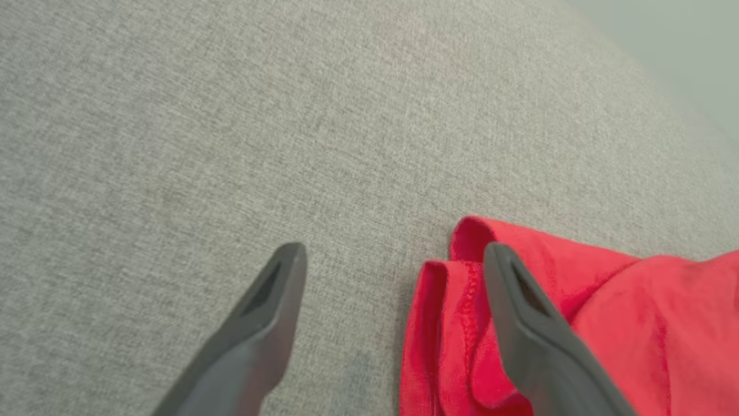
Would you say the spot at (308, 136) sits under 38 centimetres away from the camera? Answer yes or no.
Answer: yes
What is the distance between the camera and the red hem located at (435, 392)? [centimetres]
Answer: 14.1
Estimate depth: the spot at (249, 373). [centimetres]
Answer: 7.3
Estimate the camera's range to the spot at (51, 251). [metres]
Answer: 0.116
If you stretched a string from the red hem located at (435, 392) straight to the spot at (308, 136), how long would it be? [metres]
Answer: 0.098
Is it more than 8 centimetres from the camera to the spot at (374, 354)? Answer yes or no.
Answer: yes
